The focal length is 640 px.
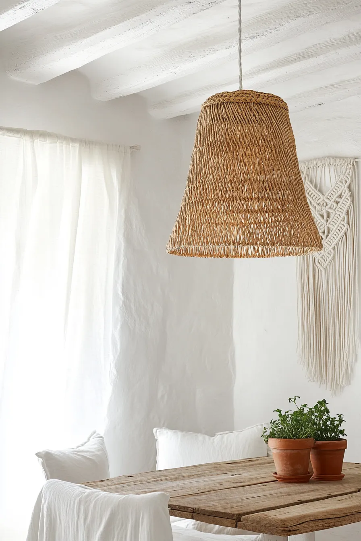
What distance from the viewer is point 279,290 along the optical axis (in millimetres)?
3379

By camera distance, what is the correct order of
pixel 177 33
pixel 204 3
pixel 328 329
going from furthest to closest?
1. pixel 328 329
2. pixel 177 33
3. pixel 204 3

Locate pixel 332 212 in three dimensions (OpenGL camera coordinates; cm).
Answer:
(74, 28, -310)

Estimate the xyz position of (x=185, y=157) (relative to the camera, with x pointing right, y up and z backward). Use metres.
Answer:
(0.03, 0.63, -3.54)

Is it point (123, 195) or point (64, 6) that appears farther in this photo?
point (123, 195)

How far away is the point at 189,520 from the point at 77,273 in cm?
121

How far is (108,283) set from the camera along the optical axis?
3.11m

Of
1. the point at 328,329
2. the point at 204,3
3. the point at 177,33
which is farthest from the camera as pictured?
the point at 328,329

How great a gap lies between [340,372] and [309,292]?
419mm

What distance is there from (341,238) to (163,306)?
3.17ft

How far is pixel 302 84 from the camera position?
9.71ft

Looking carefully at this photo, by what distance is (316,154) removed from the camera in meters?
3.23

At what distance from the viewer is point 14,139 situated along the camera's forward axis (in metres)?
2.78

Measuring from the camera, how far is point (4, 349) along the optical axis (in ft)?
8.89

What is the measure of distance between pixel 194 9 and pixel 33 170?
1035 mm

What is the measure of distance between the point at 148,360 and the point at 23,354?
2.31ft

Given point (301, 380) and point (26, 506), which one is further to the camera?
point (301, 380)

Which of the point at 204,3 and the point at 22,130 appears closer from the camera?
the point at 204,3

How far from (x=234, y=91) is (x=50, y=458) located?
1.51m

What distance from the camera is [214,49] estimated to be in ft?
8.67

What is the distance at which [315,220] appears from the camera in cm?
316

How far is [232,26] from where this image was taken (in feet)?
8.22

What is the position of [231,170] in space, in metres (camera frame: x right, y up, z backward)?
(0.15, 0.29, -1.85)
